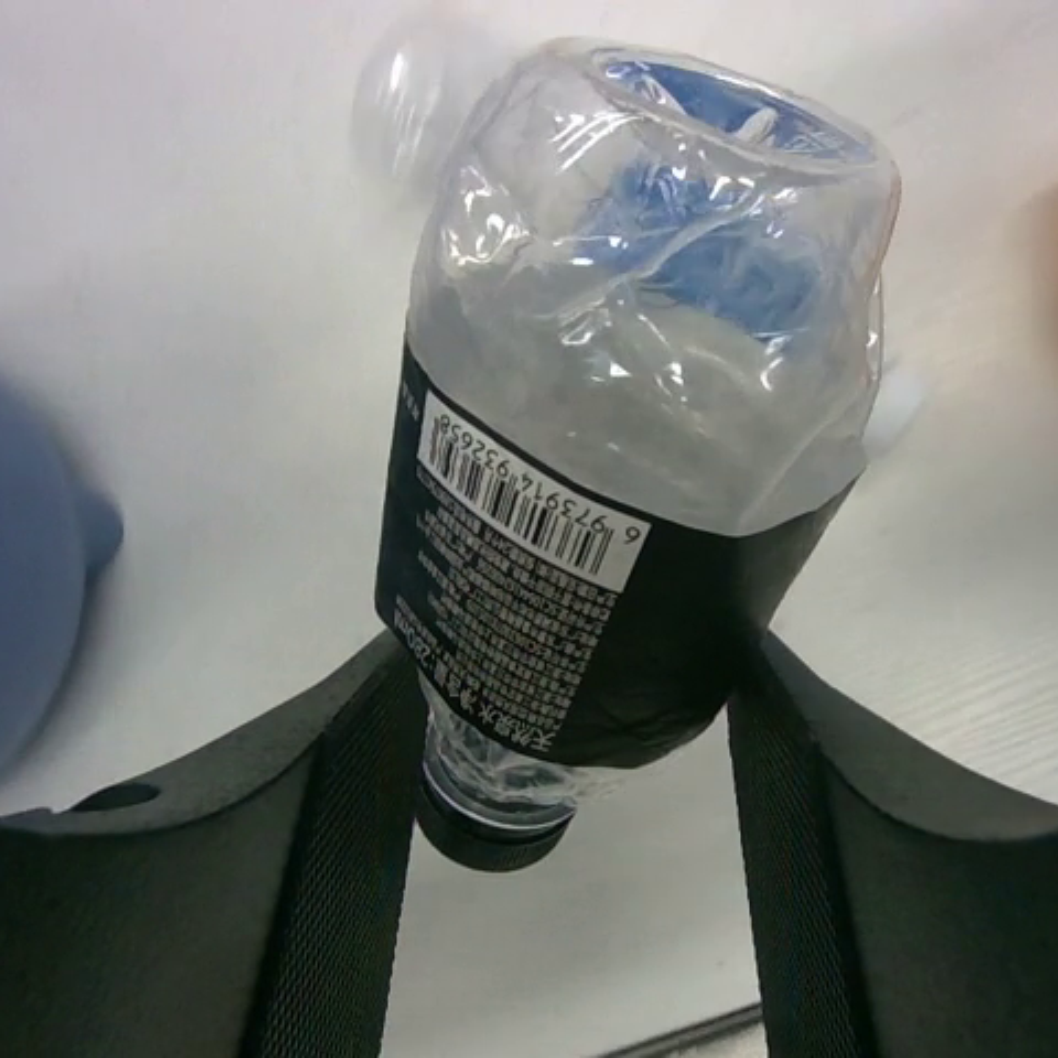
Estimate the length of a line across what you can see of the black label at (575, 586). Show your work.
True span: about 5.4 cm
Opposite edges: (384, 523), (750, 645)
Apparent span = sqrt((750 - 384)^2 + (645 - 523)^2) = 386 px
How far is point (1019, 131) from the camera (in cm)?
32.7
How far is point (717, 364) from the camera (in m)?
0.10
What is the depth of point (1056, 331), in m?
0.31
